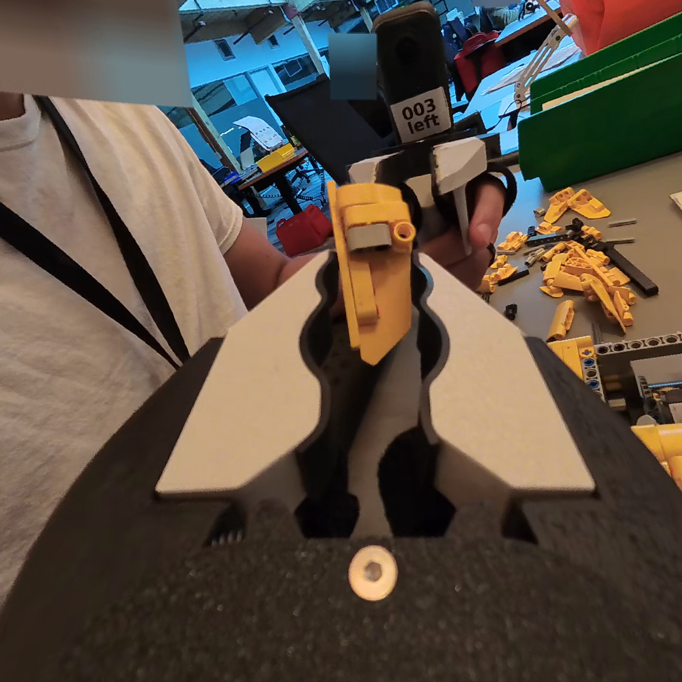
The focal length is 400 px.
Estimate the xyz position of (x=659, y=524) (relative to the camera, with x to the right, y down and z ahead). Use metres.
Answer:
(0.047, 0.027, 0.057)

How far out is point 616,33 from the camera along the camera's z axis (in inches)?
27.75

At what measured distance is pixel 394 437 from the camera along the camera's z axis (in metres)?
0.310

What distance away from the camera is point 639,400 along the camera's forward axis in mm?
212

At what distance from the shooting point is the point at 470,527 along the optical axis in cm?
5.9

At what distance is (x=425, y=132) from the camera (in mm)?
275

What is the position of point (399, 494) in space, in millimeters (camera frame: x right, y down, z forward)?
(40, 99, 272)

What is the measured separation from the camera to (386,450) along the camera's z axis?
30.6 centimetres

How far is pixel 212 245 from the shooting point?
0.388 metres

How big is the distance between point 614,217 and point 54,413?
0.488m

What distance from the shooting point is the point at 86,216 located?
1.013 ft

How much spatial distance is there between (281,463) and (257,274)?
0.431 metres

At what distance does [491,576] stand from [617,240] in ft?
1.254

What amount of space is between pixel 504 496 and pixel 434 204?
0.208 m

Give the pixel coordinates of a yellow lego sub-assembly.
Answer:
[376,285]

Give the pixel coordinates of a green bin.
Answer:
(677, 110)
